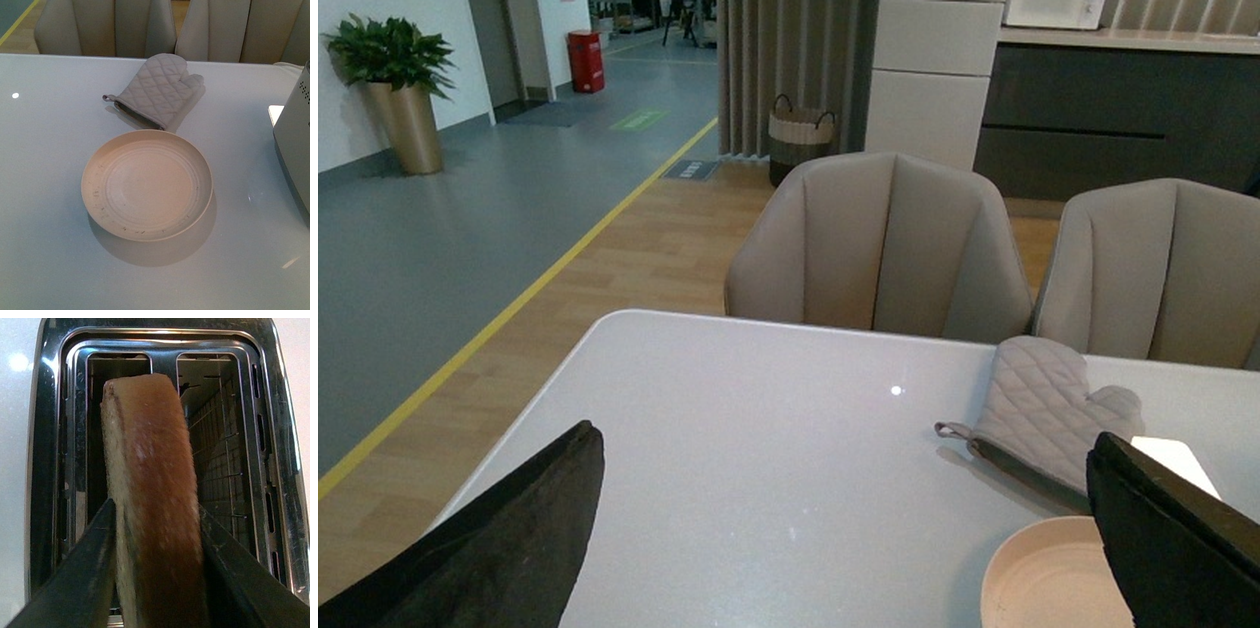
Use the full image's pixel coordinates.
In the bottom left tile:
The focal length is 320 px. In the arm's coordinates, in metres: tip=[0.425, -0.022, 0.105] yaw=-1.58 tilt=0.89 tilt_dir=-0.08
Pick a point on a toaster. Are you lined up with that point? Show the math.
Toaster: pixel (50, 444)
Going straight down, the gripper lands at: (151, 511)
Gap right in the image ≈ -0.043 m
Gap up in the image ≈ 0.044 m
Image right, in the arm's axes = (cos(yaw), sin(yaw)) = (cos(-1.58), sin(-1.58)) = (-0.009, -1.000)
Image up, in the arm's axes = (-sin(yaw), cos(yaw)) = (1.000, -0.009)
Move = gap right × image right + gap up × image up = -0.043 × (-0.009, -1.000) + 0.044 × (1.000, -0.009) = (0.044, 0.043) m
Target = tip + move = (0.425, -0.022) + (0.044, 0.043) = (0.469, 0.021) m
Length of the move = √(0.044² + 0.043²) = 0.062 m
Lined up (within 0.02 m)? 0.062 ≥ 0.02, so no
